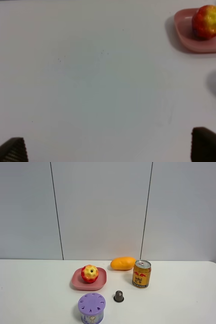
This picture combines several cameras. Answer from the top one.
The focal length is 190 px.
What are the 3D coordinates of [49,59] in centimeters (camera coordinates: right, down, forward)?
(-14.3, -5.2, 45.4)

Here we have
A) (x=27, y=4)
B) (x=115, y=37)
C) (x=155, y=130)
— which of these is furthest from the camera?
(x=27, y=4)

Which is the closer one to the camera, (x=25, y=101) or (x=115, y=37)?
(x=25, y=101)

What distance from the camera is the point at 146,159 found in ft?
1.079

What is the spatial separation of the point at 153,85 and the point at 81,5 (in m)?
0.361

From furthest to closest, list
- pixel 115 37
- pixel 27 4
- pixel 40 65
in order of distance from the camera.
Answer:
pixel 27 4 > pixel 115 37 > pixel 40 65

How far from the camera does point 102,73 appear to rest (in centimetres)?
43.5

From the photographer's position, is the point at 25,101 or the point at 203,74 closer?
the point at 25,101

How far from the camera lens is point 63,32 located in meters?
0.516

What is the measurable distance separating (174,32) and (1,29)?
0.486 meters

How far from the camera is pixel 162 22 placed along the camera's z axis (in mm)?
556

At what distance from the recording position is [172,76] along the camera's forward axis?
440mm

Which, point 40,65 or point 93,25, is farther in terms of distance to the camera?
point 93,25

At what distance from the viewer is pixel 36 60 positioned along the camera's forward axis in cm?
45.2

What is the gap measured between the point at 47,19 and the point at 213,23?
0.453 metres

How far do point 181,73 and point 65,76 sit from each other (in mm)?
274

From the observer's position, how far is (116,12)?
57.7 cm

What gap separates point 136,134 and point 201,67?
0.799ft

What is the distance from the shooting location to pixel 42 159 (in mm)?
319

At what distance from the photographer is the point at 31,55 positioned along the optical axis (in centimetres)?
46.0

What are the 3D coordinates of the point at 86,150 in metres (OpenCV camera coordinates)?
(-0.038, 0.122, 0.332)

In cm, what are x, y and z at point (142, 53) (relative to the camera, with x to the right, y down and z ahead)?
(8.8, -7.1, 47.9)

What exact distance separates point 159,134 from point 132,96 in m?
0.092
